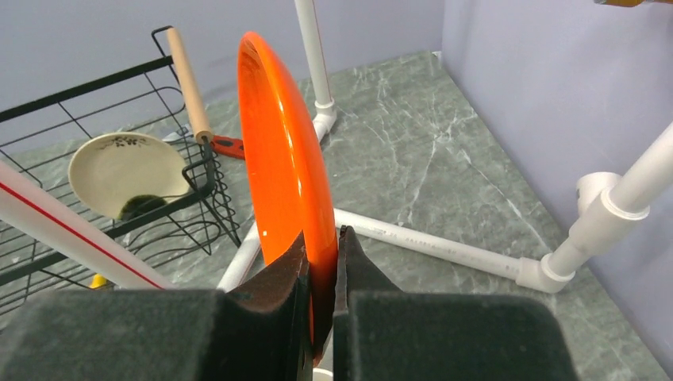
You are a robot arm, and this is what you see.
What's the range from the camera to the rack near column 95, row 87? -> approx. 523mm
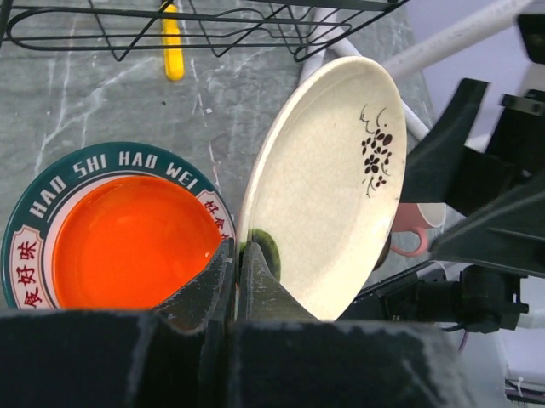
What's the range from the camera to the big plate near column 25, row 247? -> approx. 259mm
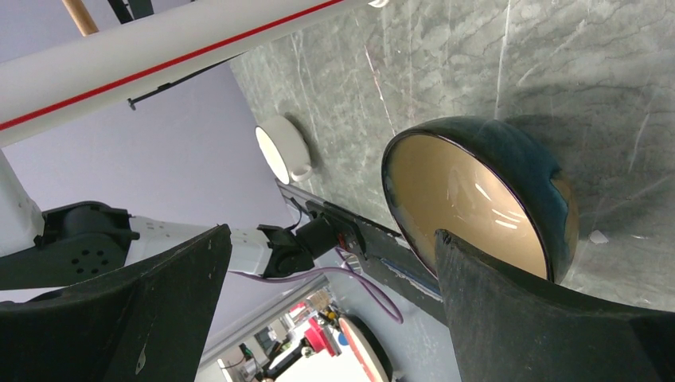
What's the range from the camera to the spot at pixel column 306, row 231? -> approx. 591mm
